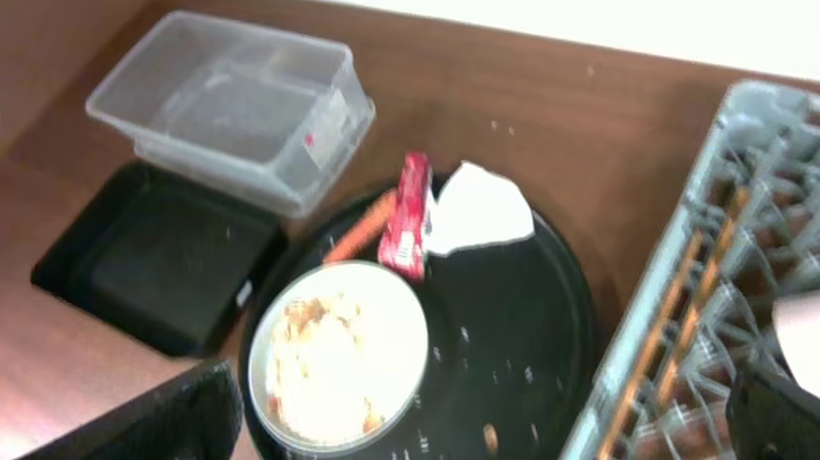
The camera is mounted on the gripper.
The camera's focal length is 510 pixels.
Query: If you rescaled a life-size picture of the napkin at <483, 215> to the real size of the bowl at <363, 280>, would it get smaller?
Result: no
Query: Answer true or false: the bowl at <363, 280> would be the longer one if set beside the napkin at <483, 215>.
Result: true
